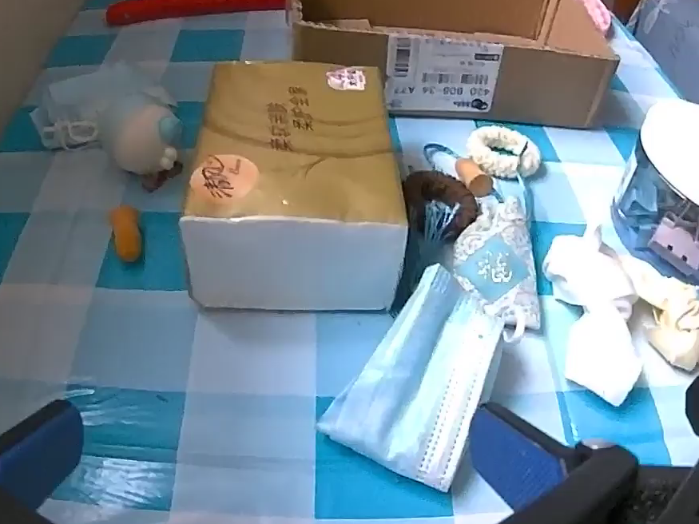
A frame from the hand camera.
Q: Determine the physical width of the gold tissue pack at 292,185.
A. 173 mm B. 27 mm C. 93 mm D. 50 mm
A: C. 93 mm
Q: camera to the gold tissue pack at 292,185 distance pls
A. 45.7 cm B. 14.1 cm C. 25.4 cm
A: C. 25.4 cm
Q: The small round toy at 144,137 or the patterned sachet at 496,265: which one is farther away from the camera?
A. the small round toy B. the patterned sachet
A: A. the small round toy
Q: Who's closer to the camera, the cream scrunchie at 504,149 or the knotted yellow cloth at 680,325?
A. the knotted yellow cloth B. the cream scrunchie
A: A. the knotted yellow cloth
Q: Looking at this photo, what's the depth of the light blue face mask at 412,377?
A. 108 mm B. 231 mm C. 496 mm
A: B. 231 mm
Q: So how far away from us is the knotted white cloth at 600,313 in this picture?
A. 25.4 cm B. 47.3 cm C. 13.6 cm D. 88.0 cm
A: A. 25.4 cm
